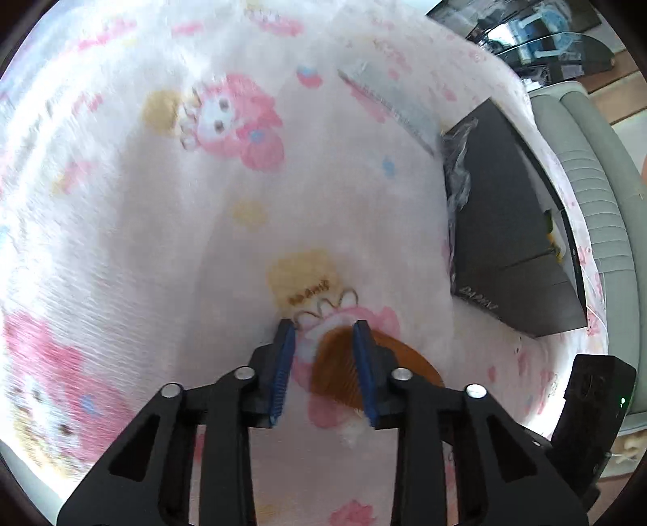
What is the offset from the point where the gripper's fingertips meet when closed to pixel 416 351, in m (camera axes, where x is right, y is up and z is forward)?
(0.063, -0.024, 0.021)

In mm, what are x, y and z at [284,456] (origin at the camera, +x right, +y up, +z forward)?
(-19, -97, 97)

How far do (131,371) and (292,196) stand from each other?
4.86 inches

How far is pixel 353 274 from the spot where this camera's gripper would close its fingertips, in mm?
38

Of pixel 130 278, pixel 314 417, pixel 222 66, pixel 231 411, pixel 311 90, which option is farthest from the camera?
pixel 311 90

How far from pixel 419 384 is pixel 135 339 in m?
0.111

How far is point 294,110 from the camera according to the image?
6.15 inches

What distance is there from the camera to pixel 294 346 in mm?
115

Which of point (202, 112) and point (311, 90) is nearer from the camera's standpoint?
point (202, 112)

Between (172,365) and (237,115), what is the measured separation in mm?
148

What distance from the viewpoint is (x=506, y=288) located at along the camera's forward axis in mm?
184

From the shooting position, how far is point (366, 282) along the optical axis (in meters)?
0.150

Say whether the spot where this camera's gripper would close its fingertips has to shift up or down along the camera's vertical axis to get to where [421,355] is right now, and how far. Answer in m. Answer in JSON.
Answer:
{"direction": "down", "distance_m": 0.031}

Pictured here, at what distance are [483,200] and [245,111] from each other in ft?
0.715

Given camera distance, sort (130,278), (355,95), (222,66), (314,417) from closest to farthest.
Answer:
(130,278)
(314,417)
(222,66)
(355,95)

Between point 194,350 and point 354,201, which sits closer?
point 194,350

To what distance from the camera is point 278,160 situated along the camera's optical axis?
0.141 meters

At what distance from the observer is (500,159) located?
0.186 meters

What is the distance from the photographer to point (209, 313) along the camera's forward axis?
10.1 cm

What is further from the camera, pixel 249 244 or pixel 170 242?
pixel 249 244

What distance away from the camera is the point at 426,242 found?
0.190 metres

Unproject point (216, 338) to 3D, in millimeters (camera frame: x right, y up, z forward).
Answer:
(-47, -33, 100)

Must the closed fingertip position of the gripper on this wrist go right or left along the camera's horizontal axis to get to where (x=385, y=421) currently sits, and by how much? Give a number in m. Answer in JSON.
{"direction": "right", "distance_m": 0.020}

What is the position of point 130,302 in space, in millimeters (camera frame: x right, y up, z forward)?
(-82, -17, 82)

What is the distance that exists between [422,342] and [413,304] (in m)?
0.029

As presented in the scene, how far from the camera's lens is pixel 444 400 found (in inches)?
2.63

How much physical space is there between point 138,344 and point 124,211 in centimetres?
6.2
